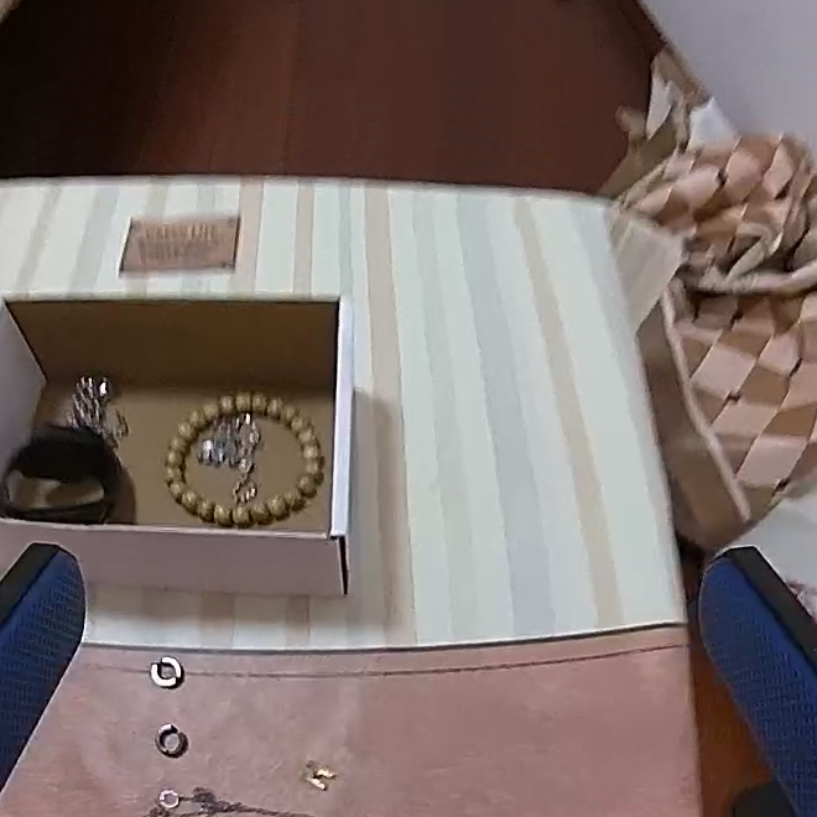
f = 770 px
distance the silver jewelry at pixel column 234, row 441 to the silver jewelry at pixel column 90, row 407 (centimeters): 8.1
